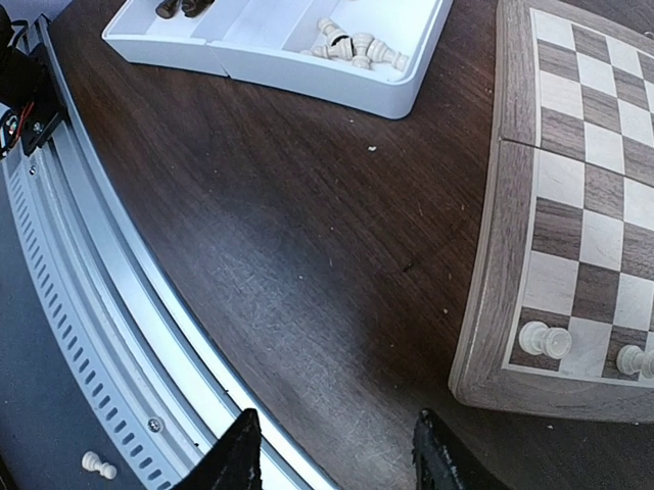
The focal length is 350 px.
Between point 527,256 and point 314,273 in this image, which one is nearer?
point 527,256

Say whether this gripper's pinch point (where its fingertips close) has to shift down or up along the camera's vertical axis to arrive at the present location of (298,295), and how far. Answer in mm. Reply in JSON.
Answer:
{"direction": "up", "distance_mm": 23}

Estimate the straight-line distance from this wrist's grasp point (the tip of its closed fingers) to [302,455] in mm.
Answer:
119

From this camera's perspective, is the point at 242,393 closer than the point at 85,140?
Yes

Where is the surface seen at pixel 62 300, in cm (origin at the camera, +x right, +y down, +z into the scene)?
(-22.4, 4.9, 22.6)

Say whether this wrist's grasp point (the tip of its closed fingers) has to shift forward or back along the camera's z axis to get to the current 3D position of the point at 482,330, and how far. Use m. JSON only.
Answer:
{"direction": "forward", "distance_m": 0.065}

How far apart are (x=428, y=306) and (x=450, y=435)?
118 millimetres

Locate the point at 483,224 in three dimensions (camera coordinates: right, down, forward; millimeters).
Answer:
(85, -10, 182)

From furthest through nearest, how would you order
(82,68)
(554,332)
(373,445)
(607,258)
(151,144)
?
(82,68)
(151,144)
(373,445)
(607,258)
(554,332)

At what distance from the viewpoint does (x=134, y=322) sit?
8.48 inches

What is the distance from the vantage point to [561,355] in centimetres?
12.1

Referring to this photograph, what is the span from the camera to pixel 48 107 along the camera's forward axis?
264 mm

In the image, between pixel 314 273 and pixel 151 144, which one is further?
pixel 151 144

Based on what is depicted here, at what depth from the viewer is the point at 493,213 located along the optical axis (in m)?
0.17

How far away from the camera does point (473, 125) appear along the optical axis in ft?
0.66

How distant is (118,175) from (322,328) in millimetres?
199

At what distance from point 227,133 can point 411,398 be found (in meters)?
0.21

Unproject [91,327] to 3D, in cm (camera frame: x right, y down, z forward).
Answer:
(-18.4, 6.5, 21.7)

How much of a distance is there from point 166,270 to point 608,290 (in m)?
0.27

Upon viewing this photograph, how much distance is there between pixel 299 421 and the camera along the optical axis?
0.19 meters

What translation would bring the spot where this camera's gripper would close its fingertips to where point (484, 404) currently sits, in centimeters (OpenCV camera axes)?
(7.6, 2.8, 5.9)

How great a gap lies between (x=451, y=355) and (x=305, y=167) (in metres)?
0.14

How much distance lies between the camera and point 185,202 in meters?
0.22

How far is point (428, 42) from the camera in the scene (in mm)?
178

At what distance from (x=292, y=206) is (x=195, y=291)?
0.08 m

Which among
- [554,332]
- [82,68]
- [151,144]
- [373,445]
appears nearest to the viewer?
[554,332]

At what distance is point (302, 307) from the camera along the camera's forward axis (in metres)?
0.20
